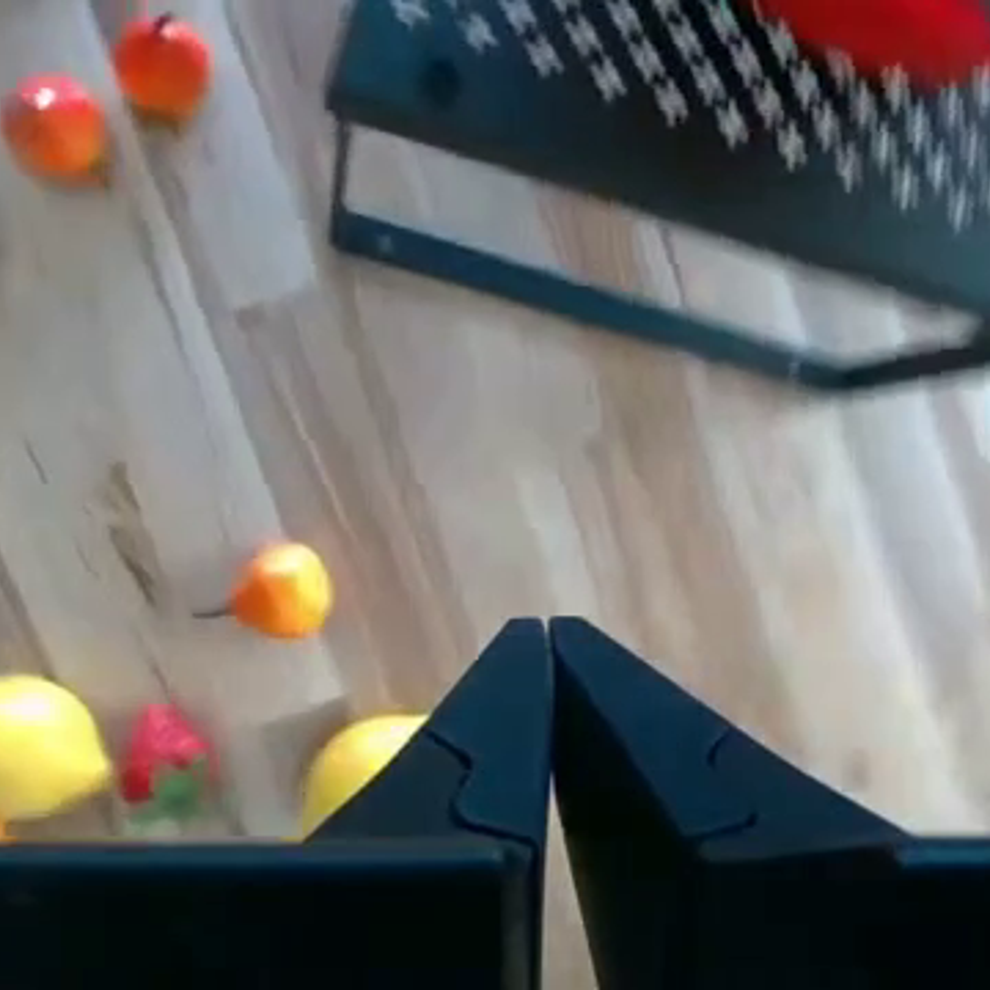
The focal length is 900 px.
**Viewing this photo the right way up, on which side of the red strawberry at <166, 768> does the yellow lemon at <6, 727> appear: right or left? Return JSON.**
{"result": "left"}

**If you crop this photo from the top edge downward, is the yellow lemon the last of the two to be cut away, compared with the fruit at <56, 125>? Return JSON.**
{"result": "yes"}

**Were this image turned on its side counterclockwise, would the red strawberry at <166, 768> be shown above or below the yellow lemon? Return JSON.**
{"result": "above"}

